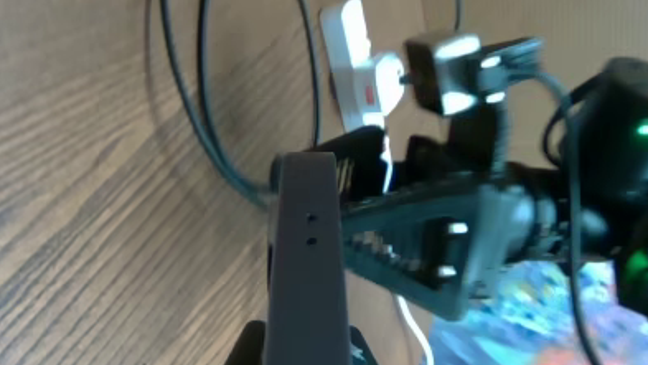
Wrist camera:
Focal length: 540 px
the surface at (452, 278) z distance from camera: 24.8 cm
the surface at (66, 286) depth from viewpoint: 24.9 cm
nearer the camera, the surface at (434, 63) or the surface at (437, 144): the surface at (434, 63)
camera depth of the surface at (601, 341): 108.6 cm
